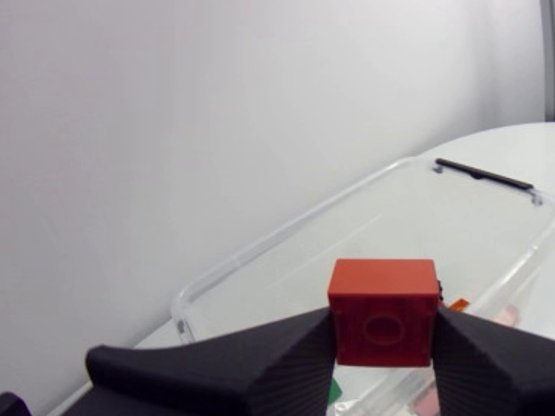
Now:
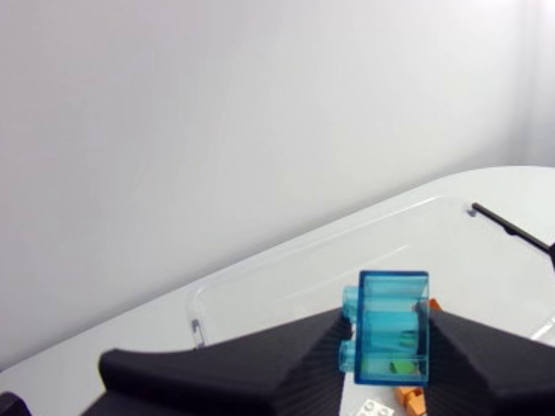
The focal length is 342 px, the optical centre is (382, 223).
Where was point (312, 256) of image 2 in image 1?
[288, 240]
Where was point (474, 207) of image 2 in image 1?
[439, 162]
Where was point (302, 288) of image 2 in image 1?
[284, 273]
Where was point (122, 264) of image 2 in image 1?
[122, 296]
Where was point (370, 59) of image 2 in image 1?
[320, 52]
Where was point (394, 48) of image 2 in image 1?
[342, 37]
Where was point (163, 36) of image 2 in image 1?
[118, 71]
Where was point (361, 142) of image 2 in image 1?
[329, 133]
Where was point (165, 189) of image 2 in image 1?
[147, 215]
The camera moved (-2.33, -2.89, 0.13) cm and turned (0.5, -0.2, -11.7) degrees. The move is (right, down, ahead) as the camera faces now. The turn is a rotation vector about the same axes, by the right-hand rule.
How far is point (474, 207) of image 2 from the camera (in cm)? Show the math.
Match in image 1: (439, 162)
Lens distortion: small
Corrected for the turn = (439, 162) rotated by (-0.5, 0.2, 11.7) degrees = (451, 178)
Parallax in y = 178 - 207 = -29 px
Pixels from centre = 178 - 223 = -45 px
Depth = (focal length * move down - pixels from centre * move ahead) / parallax = (342 * (-2.89) - (-45) * 0.13) / (-29) = (-988.38 - (-5.85)) / (-29) = -982.53 / (-29) = 33.9 cm
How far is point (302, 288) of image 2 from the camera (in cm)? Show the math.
Match in image 1: (284, 273)
Lens distortion: small
Corrected for the turn = (284, 273) rotated by (-0.5, 0.2, 11.7) degrees = (277, 255)
Parallax in y = 255 - 288 = -33 px
Pixels from centre = 255 - 223 = 32 px
Depth = (focal length * move down - pixels from centre * move ahead) / parallax = (342 * (-2.89) - 32 * 0.13) / (-33) = (-988.38 - 4.16) / (-33) = -992.54 / (-33) = 30.1 cm
